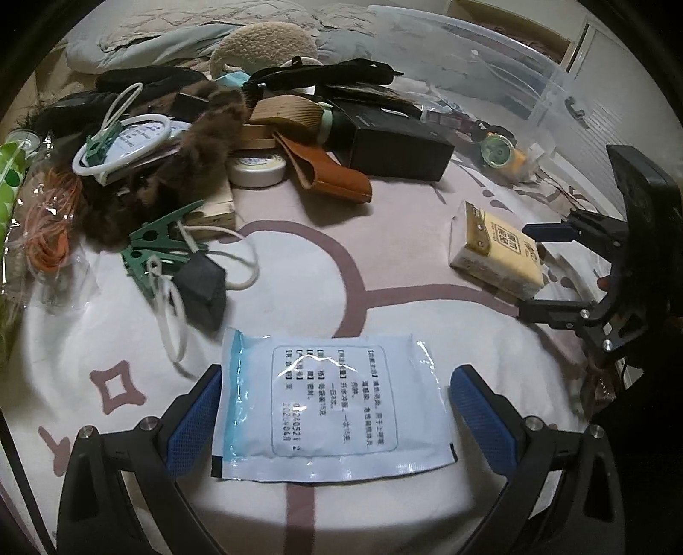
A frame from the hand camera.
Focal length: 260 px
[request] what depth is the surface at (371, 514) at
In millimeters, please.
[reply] roughly 75mm
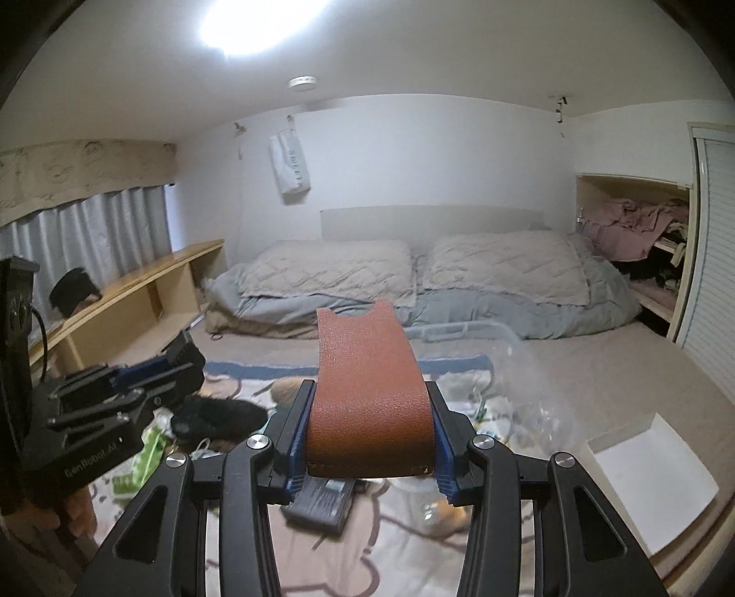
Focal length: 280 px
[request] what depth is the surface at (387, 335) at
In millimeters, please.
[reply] roughly 134mm
